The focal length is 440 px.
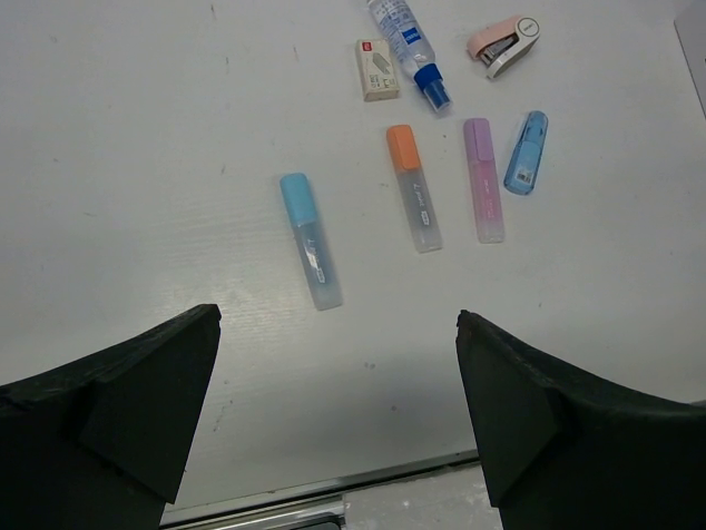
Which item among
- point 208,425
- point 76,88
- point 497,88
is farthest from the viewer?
point 497,88

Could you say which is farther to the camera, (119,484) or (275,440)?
(275,440)

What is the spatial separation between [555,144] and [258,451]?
1.271 ft

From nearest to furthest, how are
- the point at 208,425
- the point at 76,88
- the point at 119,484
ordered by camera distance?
the point at 119,484, the point at 208,425, the point at 76,88

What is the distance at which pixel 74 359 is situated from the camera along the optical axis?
34.4cm

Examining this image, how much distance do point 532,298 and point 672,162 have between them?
21.0 centimetres

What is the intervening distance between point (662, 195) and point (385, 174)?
275 mm

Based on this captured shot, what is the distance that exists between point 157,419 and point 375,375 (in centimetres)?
27.6

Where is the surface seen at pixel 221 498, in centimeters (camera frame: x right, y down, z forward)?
(-10.3, 18.3, 33.8)

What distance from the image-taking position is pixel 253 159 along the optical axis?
38.8cm

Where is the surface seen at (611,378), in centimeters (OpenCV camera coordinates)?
(23.2, 10.1, 38.7)

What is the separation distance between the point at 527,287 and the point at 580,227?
8.1 centimetres

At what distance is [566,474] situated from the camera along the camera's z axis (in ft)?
0.23

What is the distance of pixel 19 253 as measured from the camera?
35.4 centimetres

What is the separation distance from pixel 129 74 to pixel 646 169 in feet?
1.63

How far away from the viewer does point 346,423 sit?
0.36 meters

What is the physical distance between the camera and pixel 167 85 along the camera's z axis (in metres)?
0.39

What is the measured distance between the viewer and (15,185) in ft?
1.19

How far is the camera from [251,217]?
0.38 m

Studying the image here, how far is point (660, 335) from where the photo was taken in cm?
39.9

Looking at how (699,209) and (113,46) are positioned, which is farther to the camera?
(699,209)

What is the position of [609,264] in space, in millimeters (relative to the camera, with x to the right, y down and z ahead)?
(240, -1, 406)

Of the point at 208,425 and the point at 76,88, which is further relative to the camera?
the point at 76,88
